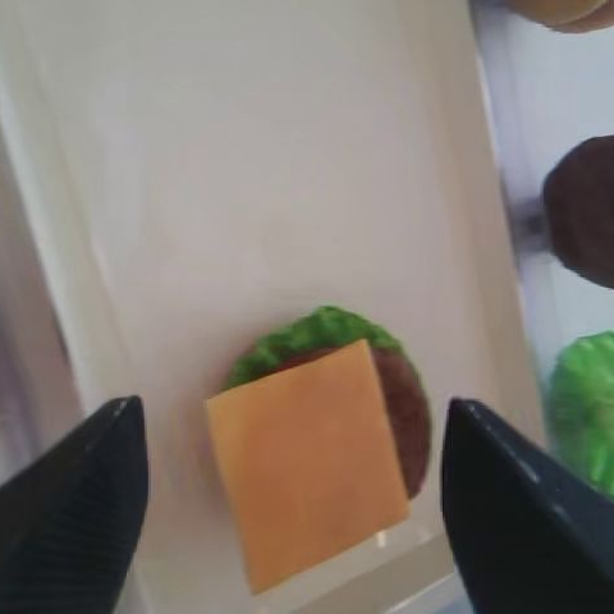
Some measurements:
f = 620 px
What's the remaining forward stroke to the cheese at x=299, y=435 in inches?
Close to 5.0 inches.
In the end effector's frame, what's the up/down move from the current aim to the cheese at x=299, y=435 in inches?
A correction of 3.6 inches down.
